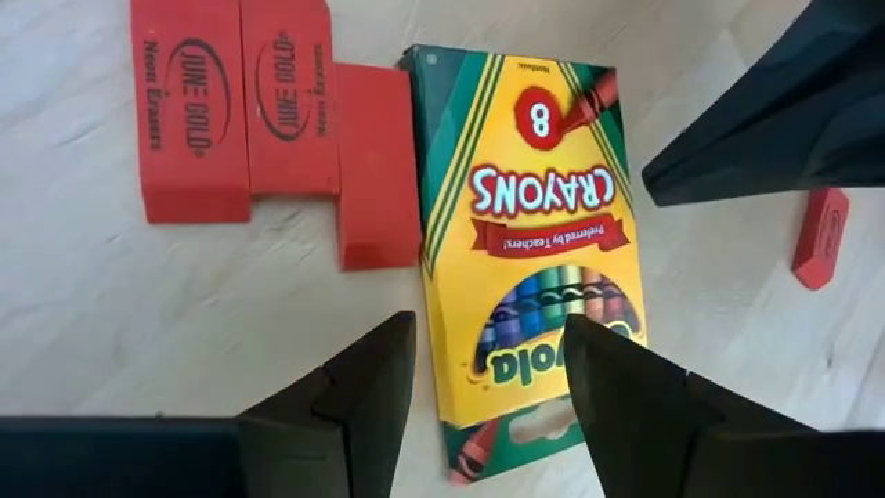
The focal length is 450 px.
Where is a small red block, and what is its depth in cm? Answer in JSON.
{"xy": [819, 244], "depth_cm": 20.3}
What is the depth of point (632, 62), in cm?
16.1
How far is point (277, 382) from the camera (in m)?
0.102
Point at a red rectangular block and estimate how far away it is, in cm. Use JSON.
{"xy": [286, 25], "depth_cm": 10.1}
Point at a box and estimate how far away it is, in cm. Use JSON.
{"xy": [530, 253], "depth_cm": 12.0}
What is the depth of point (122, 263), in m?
0.090
